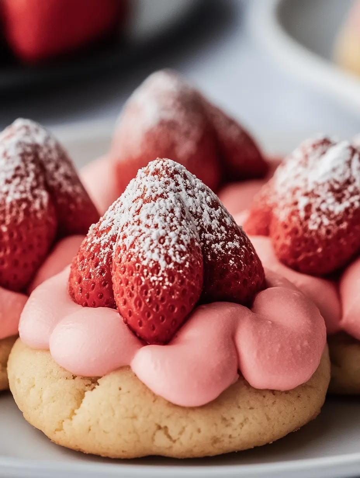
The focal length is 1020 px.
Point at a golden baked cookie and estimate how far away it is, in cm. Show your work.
Location: (151, 415)
Edge pixels: (14, 399), (314, 418)
Apparent size = √((314 - 14)² + (418 - 399)²) = 301 px
Actual size ≈ 7.0 cm
Distance = focal length × actual size / apparent size = 1020 × 7.0 / 301 = 23.7 cm
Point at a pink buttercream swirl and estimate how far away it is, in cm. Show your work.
Location: (193, 347)
Edge pixels: (21, 335), (322, 347)
Apparent size = √((322 - 21)² + (347 - 335)²) = 301 px
Actual size ≈ 7.1 cm
Distance = focal length × actual size / apparent size = 1020 × 7.1 / 301 = 24.1 cm
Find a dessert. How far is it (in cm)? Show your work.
Location: (168, 333)
Edge pixels: (19, 333), (323, 333)
Apparent size = 323 - 19 = 304 px
Actual size ≈ 7.1 cm
Distance = focal length × actual size / apparent size = 1020 × 7.1 / 304 = 23.8 cm
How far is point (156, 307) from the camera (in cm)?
23.7
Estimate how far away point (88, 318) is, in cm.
24.3
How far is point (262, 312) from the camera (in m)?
0.248
